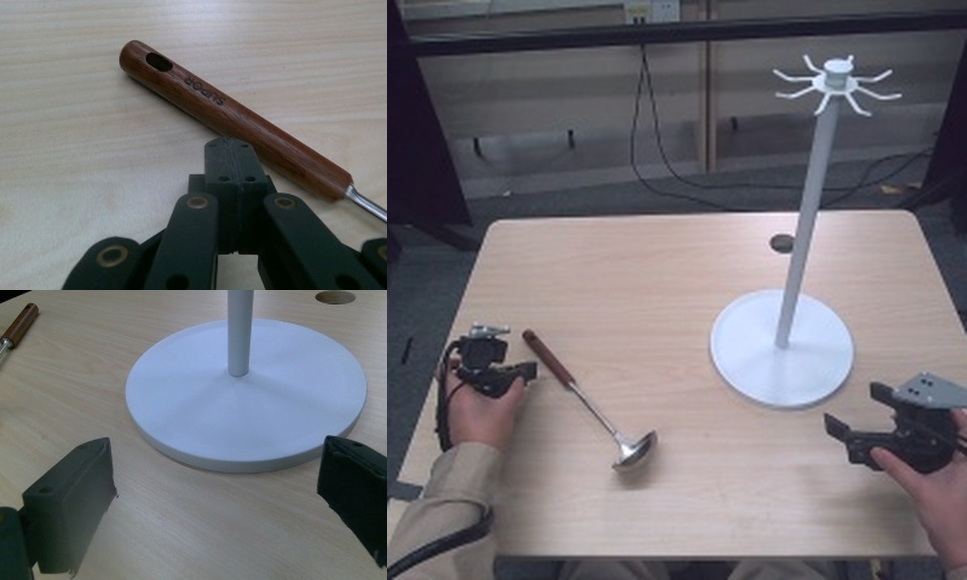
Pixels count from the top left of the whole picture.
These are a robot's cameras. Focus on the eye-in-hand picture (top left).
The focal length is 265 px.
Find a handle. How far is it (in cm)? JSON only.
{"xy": [235, 119], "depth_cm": 11.3}
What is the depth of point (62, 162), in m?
0.124
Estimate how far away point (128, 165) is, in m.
0.127
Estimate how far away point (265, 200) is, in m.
0.070
